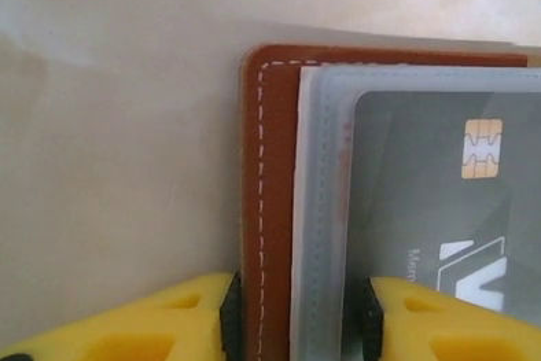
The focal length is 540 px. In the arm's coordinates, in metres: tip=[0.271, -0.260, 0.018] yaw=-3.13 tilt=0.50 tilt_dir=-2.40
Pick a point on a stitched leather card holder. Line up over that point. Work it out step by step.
Stitched leather card holder: pixel (269, 184)
Where the gripper would land: (303, 301)
Error right in the image ≈ -0.007 m
Error up in the image ≈ 0.021 m
Image right, in the arm's axes = (cos(yaw), sin(yaw)) = (cos(-3.13), sin(-3.13)) = (-1.000, -0.012)
Image up, in the arm's axes = (-sin(yaw), cos(yaw)) = (0.012, -1.000)
Move = error right × image right + error up × image up = -0.007 × (-1.000, -0.012) + 0.021 × (0.012, -1.000) = (0.007, -0.021) m
New position = tip + move = (0.271, -0.260) + (0.007, -0.021) = (0.278, -0.281) m
Length of the move = √(0.007² + (-0.021)²) = 0.022 m
Lined up before the move (within 0.02 m)? 0.022 ≥ 0.02, so no
